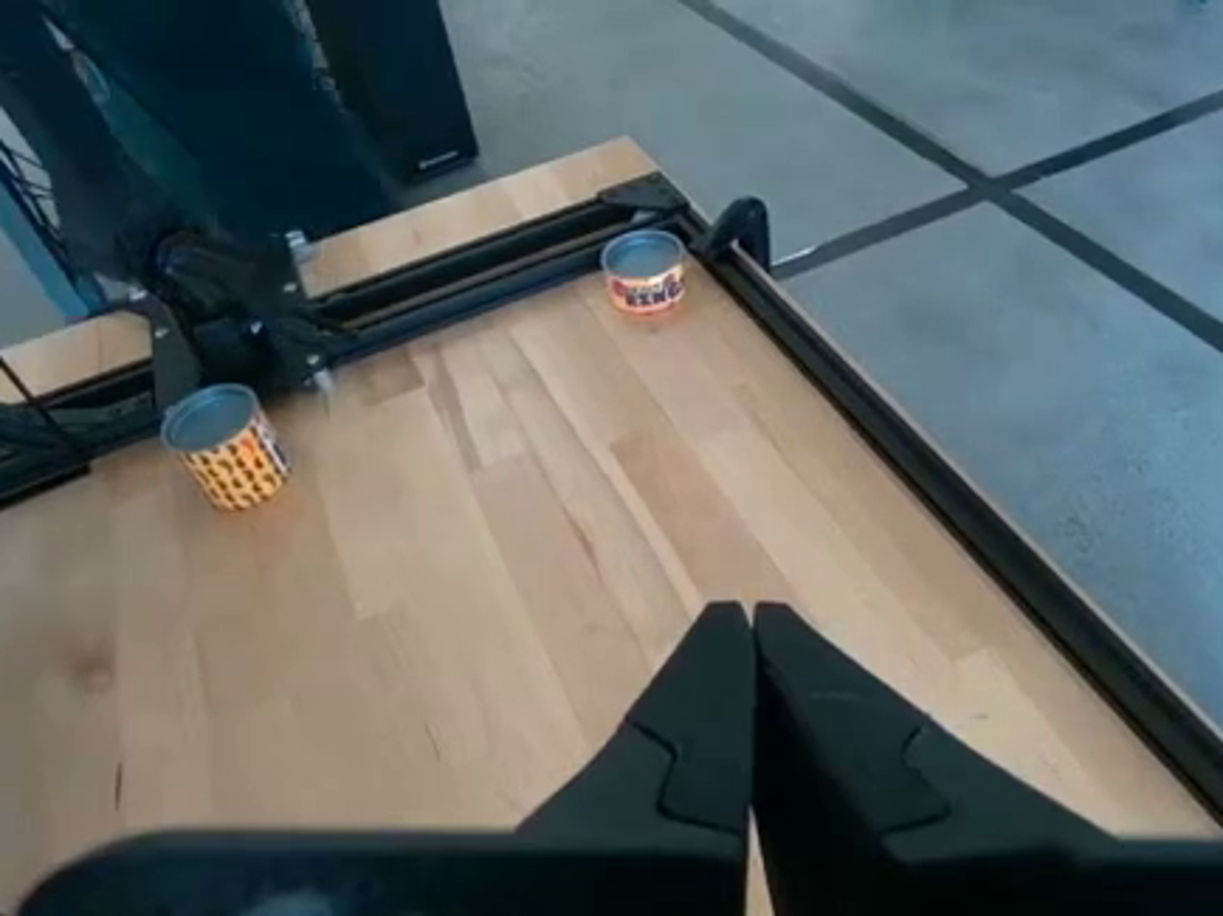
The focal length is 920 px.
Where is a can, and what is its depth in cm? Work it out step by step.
Position in the image: (215, 424)
Edge pixels: (194, 392), (255, 503)
Apparent span = sqrt((255 - 194)^2 + (503 - 392)^2) = 127 px
True span ≈ 8.7 cm
Depth = focal length * true span / apparent span = 920 * 8.7 / 127 = 63.0 cm
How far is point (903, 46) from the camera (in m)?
2.88
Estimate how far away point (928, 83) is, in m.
2.69
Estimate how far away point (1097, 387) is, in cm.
177.7
